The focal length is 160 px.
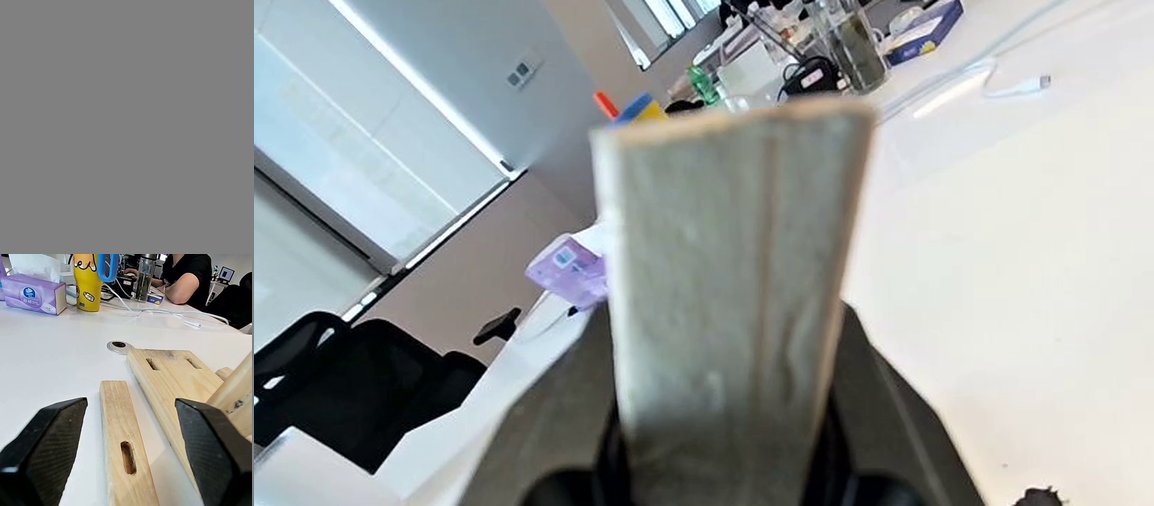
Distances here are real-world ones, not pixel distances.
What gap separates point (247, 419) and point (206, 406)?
6.9cm

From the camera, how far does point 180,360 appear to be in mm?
281

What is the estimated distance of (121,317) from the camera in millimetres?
521

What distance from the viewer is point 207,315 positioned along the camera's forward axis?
2.631ft

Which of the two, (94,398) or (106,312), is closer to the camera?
(94,398)

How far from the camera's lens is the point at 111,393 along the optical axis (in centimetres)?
19.0

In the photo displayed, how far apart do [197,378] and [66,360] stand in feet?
0.690

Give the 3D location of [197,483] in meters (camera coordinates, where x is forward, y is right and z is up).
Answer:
(0.067, 0.032, -0.046)

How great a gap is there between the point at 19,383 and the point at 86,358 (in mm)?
111

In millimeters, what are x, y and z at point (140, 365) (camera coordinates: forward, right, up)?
(243, 22, 21)

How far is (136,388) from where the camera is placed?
242 mm

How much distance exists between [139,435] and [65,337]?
0.268 meters

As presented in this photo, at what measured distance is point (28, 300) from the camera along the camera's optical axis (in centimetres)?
40.1

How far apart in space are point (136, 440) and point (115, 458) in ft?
0.085

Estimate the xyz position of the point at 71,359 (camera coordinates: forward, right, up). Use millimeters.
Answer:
(272, -92, 33)

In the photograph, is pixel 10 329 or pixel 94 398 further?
pixel 10 329

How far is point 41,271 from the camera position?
0.409 metres

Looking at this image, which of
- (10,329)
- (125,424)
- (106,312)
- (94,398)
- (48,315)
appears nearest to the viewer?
(125,424)

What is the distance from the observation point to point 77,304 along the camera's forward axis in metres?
0.501

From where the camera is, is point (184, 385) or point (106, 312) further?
point (106, 312)

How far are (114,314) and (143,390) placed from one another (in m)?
0.385

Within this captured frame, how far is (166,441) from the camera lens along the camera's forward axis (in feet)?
0.570

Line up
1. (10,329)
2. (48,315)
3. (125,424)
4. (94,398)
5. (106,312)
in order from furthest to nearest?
(106,312) → (48,315) → (10,329) → (94,398) → (125,424)
